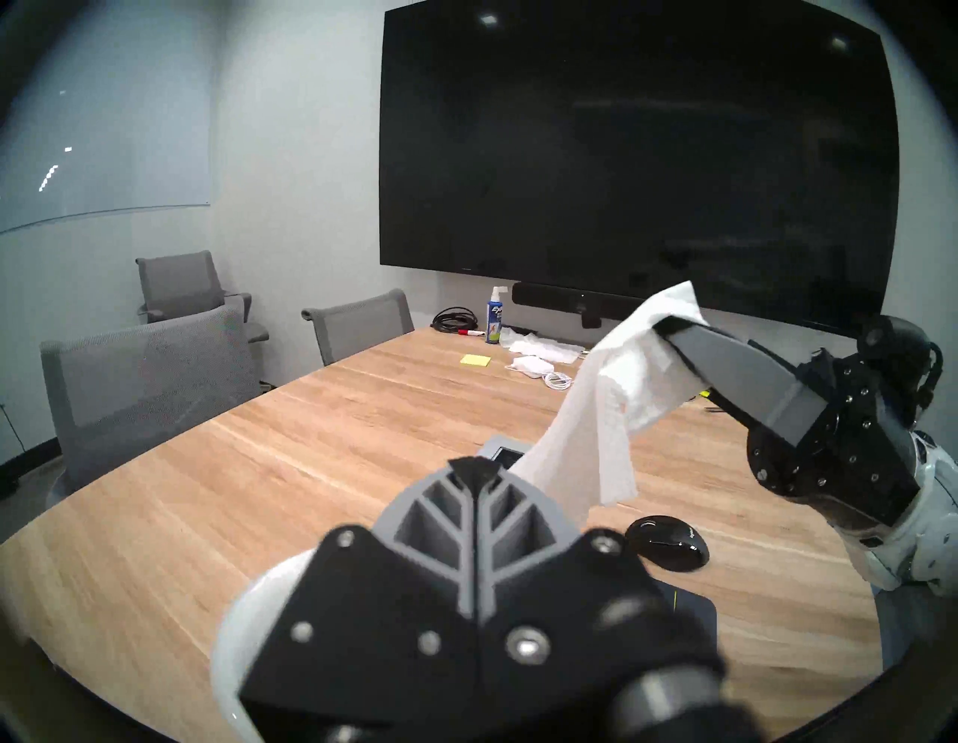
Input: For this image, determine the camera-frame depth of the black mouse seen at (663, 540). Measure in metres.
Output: 0.408m
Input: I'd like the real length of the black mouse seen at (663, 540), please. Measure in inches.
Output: 3.9in
